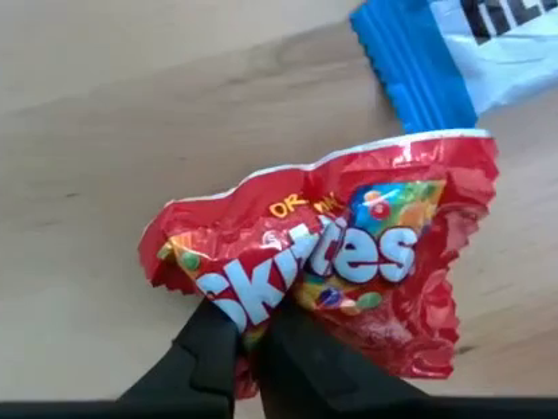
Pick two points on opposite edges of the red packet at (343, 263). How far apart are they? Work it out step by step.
Physical size ≈ 6.4 cm
Opposite edges: (152, 284), (459, 252)
Size in the image = √((459 − 152)² + (284 − 252)²) = 309 px
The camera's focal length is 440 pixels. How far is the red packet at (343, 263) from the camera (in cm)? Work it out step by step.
Distance from the camera = focal length × physical size ÷ size in the image = 440 × 6.4 ÷ 309 = 9.1 cm
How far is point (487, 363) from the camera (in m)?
0.130
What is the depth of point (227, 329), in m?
0.081
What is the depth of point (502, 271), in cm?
11.7
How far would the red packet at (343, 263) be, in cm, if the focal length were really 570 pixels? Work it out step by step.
Distance from the camera = focal length × physical size ÷ size in the image = 570 × 6.4 ÷ 309 = 11.8 cm
